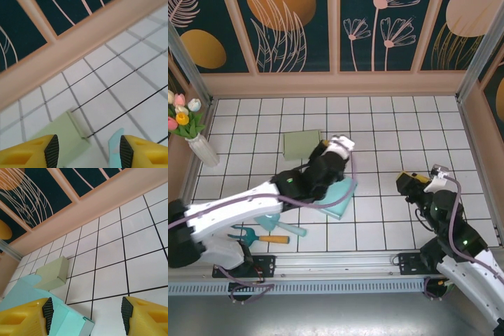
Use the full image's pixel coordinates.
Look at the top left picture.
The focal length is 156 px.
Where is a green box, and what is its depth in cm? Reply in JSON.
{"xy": [65, 136], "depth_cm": 37.3}
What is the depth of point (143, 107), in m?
0.383
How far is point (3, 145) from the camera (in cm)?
49.4
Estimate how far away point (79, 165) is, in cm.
35.8
